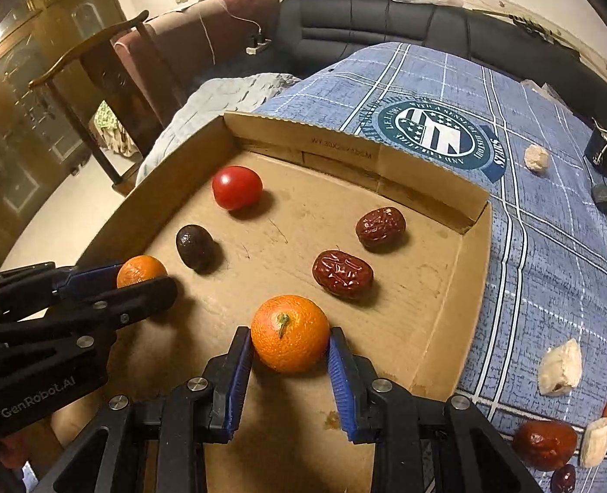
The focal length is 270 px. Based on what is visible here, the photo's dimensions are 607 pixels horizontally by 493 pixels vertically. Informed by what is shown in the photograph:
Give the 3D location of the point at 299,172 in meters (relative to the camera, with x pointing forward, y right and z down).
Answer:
(0.189, -0.003, -0.054)

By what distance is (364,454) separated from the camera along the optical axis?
93 mm

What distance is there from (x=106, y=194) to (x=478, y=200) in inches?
82.36

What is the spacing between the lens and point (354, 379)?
3.06 inches

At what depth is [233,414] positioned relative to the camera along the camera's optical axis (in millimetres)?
65

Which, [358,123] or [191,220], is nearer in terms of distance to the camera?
[191,220]

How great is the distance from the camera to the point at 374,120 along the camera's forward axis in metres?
0.233

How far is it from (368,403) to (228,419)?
42mm

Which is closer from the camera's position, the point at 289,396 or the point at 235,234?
the point at 289,396

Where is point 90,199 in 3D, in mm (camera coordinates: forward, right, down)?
(1544, -1618, -399)

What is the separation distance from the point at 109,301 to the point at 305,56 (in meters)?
1.374

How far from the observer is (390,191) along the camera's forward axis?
165 millimetres

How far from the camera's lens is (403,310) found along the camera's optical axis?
130mm

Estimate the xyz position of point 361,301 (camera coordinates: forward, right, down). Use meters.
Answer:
(0.134, 0.030, 0.028)

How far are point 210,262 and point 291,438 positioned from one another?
0.108 m

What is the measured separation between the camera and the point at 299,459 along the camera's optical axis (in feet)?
0.307

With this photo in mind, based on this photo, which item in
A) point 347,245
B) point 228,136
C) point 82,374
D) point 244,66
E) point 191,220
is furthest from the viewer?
point 244,66

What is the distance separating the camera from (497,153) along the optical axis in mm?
198

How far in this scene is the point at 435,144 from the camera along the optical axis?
20.8 cm

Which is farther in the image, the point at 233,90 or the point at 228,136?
the point at 233,90

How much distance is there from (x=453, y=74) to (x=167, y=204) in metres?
0.430

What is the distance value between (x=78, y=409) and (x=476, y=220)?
280 millimetres

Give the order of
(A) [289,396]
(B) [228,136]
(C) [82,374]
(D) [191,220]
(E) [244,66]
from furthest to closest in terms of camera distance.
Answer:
(E) [244,66]
(B) [228,136]
(D) [191,220]
(A) [289,396]
(C) [82,374]
